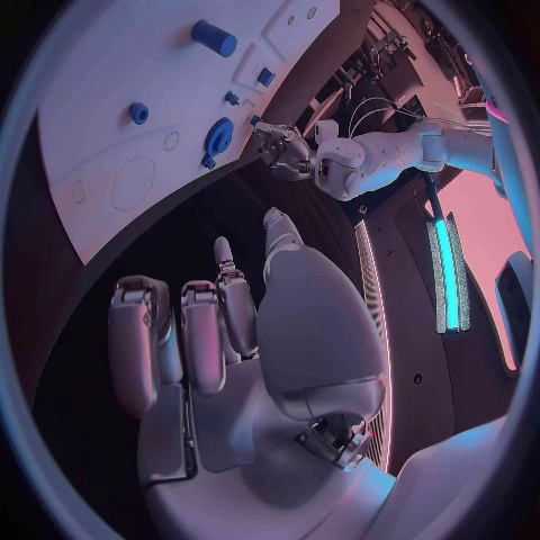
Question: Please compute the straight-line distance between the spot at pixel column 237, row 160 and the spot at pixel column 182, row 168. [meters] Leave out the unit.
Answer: 0.246

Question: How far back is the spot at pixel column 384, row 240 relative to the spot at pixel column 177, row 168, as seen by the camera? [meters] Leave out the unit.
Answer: 1.725

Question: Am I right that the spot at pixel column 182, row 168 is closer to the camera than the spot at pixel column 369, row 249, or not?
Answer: Yes.

